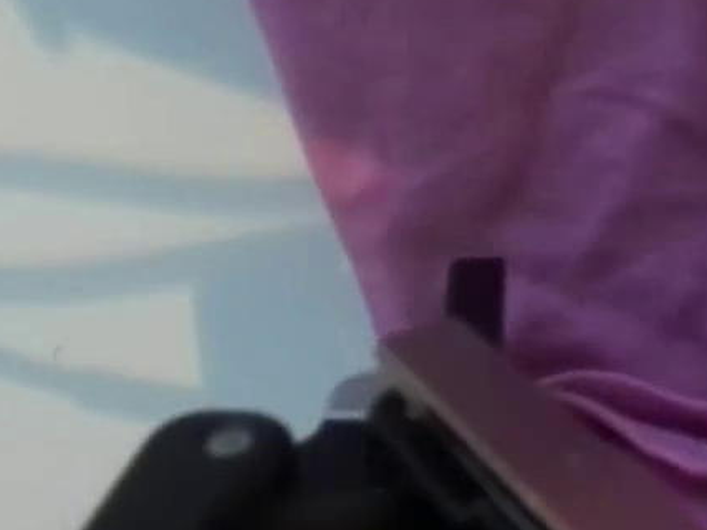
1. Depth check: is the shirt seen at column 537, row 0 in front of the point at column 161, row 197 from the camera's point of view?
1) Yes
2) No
1)
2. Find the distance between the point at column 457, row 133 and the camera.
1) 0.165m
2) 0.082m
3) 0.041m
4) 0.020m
1)
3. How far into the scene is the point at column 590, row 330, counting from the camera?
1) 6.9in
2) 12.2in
1)
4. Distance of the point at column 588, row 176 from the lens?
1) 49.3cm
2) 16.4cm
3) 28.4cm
2)
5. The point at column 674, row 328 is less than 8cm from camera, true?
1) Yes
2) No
2)
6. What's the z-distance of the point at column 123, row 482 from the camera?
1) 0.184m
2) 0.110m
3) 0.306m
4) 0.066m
2)
